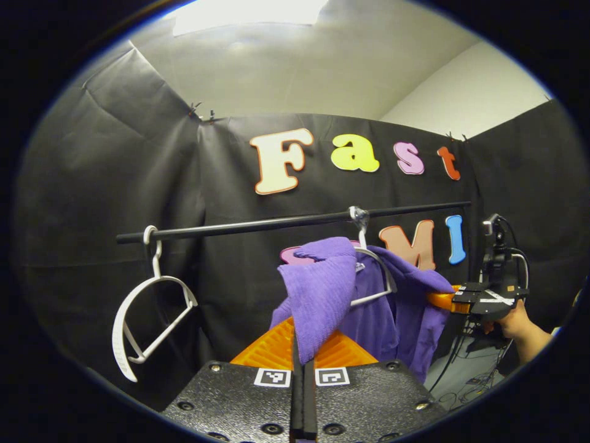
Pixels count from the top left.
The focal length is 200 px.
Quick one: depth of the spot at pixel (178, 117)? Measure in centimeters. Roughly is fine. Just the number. 54
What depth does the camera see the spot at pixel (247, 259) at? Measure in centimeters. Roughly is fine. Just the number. 65
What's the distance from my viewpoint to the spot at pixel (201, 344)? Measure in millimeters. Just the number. 500
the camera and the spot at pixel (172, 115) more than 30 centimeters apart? yes
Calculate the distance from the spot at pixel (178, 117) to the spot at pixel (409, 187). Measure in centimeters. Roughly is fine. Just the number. 103
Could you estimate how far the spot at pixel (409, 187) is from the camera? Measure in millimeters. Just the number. 782
